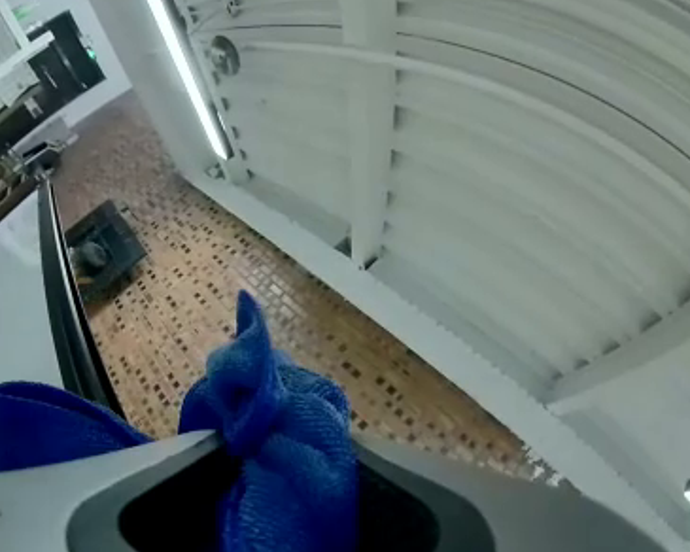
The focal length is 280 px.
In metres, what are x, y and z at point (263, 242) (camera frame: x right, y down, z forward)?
(-0.632, -0.268, 2.178)

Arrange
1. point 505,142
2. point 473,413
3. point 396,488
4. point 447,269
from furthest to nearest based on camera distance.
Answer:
point 447,269 → point 473,413 → point 505,142 → point 396,488

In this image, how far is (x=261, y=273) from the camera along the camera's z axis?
2018 millimetres

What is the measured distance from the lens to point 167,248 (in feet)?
7.146

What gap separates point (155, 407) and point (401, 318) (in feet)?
5.394

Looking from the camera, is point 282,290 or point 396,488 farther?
point 282,290

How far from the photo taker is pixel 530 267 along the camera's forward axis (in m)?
1.340

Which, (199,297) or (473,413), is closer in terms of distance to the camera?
(473,413)

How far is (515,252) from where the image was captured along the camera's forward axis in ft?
4.442

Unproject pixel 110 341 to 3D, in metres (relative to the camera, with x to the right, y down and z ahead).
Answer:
(-1.785, 0.486, 1.692)

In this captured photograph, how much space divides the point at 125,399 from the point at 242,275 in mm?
1233

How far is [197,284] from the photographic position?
196.1 cm

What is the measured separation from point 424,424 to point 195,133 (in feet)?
10.114

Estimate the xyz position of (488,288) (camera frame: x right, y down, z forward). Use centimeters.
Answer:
(81.0, 5.9, 158.5)

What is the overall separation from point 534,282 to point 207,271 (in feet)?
6.939

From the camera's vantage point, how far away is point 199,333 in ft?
5.682

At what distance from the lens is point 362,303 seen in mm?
1803

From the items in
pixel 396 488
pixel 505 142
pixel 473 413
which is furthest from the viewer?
pixel 473 413

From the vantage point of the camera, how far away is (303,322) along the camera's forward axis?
1770 mm

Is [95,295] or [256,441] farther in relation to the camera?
[95,295]

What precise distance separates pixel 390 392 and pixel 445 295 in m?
0.703

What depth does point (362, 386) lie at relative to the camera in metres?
1.498

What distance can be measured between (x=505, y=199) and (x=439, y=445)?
1.185 metres
